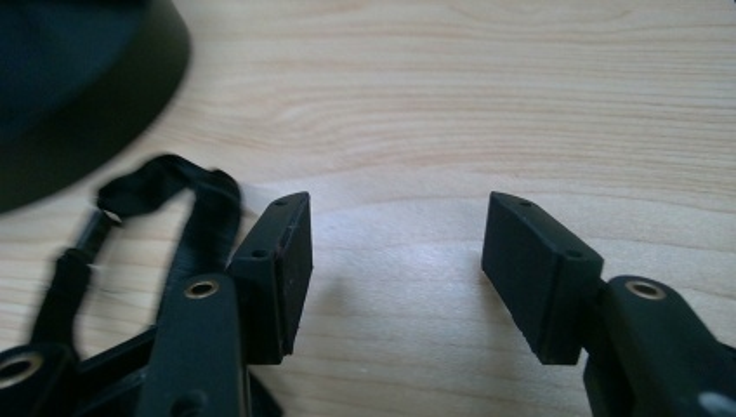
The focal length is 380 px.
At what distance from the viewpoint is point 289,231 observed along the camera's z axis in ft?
0.262

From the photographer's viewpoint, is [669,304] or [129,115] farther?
[129,115]

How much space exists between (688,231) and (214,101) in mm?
179

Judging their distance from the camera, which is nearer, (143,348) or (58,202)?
(143,348)

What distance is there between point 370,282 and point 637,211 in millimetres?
86

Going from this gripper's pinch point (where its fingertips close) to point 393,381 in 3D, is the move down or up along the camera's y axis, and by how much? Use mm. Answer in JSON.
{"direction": "down", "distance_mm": 40}

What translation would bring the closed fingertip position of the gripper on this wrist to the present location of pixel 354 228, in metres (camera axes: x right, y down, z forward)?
(-0.013, 0.000, 0.012)

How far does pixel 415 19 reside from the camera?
0.176 meters

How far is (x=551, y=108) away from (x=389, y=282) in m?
0.090

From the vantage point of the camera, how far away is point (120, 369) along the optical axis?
0.211 ft

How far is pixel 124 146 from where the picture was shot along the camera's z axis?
0.153m

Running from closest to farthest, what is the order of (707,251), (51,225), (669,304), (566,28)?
1. (669,304)
2. (707,251)
3. (51,225)
4. (566,28)

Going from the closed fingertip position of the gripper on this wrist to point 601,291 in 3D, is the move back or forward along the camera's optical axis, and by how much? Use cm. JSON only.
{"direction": "back", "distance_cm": 4.5}

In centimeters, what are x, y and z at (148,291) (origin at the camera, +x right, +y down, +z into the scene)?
(-7.1, 2.7, 12.1)

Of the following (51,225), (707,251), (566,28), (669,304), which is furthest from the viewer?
(566,28)

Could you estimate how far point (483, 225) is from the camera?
4.72 inches

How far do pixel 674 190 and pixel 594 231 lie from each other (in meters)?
0.032

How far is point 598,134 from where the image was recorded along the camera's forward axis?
13.3 centimetres

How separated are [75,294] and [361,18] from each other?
0.161 metres

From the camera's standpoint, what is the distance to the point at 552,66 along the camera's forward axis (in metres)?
0.151

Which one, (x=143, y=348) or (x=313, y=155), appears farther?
(x=313, y=155)

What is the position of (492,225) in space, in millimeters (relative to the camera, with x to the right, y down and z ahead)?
(31, 4, 93)

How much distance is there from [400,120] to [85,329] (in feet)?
0.416

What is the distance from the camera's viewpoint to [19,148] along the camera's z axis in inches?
4.97

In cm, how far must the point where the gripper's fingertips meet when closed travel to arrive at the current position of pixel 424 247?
1.2

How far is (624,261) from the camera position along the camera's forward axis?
0.110 metres

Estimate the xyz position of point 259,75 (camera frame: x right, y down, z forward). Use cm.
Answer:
(-4.8, -6.0, 16.9)
